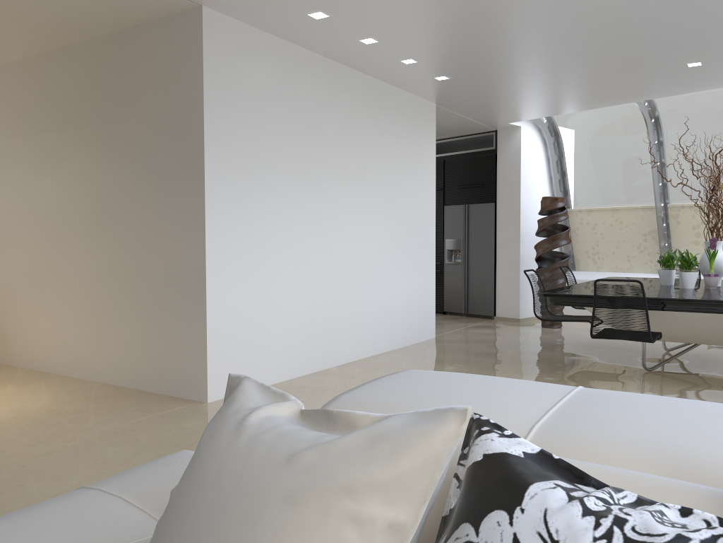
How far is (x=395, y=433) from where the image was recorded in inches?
32.7

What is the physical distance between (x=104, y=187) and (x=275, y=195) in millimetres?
1426

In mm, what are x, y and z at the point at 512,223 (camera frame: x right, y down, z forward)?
(2261, -715, 9393)

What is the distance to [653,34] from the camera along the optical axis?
17.0 ft

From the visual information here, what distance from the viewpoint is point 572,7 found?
4585mm

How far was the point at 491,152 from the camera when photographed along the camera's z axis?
962 centimetres

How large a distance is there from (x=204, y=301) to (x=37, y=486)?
71.9 inches

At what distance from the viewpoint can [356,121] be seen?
625 cm

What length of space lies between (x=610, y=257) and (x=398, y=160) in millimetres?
4531

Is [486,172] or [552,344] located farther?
[486,172]

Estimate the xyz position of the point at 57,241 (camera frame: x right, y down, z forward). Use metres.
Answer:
(-2.73, -0.27, 5.62)

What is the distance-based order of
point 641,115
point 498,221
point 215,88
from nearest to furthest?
point 215,88 → point 641,115 → point 498,221

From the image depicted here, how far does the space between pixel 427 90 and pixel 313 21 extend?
8.12 ft

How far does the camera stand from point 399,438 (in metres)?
0.82

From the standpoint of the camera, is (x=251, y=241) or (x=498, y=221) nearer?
(x=251, y=241)

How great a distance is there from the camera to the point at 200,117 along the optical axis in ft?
15.0

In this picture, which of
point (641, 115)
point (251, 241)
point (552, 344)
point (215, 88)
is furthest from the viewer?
point (641, 115)

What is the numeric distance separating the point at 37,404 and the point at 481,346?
4.58 metres

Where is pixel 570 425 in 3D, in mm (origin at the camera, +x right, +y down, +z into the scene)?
(384, 283, 1152)

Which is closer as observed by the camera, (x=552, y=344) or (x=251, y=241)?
(x=251, y=241)

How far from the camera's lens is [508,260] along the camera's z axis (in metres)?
9.47

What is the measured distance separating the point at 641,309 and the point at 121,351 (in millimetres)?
4221

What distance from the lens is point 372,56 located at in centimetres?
579
